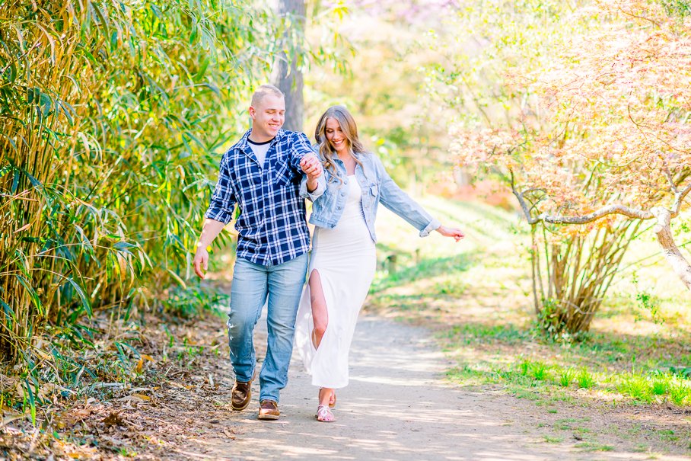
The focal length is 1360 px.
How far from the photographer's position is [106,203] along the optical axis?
33.1 ft

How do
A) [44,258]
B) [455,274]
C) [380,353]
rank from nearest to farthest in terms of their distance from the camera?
[44,258]
[380,353]
[455,274]

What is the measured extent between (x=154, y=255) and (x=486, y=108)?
3710 millimetres

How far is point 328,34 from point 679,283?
16.0 feet

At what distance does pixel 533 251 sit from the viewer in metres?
12.5

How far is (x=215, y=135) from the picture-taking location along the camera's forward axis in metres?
16.5

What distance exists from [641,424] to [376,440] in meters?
1.57

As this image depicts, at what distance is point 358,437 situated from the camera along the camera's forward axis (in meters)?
6.91

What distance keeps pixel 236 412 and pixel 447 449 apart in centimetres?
168

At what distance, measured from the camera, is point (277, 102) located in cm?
725

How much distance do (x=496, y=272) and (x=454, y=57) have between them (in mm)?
7022

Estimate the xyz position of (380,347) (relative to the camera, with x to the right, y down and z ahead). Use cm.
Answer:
(34, 113, 1307)

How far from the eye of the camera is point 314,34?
30.5 m

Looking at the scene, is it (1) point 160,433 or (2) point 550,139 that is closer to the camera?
(1) point 160,433

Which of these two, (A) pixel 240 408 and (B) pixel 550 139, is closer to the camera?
(A) pixel 240 408

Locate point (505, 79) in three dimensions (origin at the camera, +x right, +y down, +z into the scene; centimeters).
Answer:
(119, -112, 1004)

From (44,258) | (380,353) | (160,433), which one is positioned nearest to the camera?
(160,433)

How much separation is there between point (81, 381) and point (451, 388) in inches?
112

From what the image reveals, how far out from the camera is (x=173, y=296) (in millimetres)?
13992

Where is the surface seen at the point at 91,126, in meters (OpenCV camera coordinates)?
(-1.79, -0.73, 9.55)

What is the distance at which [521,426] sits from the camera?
24.4ft

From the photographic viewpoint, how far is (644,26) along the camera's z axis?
8.56 m

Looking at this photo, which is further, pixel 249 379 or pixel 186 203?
pixel 186 203
